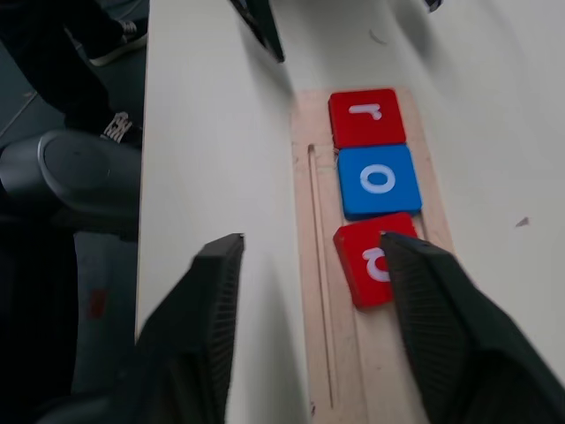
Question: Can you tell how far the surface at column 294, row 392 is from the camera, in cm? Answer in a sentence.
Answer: The estimated depth of the surface at column 294, row 392 from the camera is 12.8 cm.

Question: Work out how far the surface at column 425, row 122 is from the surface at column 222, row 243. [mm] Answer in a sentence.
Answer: The 3D distance between the surface at column 425, row 122 and the surface at column 222, row 243 comes to 119 mm.

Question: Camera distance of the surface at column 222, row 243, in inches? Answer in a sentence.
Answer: The z-distance from the camera to the surface at column 222, row 243 is 4.0 in.

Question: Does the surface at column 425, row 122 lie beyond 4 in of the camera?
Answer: yes

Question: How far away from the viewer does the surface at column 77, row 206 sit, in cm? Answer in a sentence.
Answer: The range from the camera to the surface at column 77, row 206 is 29.7 cm.

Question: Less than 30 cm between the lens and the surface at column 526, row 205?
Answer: yes

